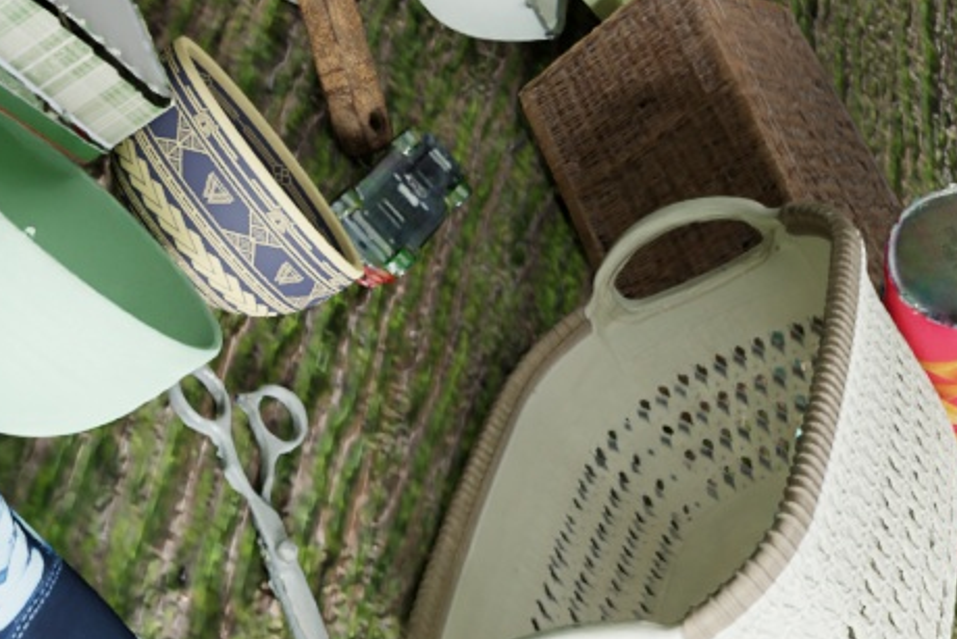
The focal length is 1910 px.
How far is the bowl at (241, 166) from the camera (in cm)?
72.1
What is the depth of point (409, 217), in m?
0.80
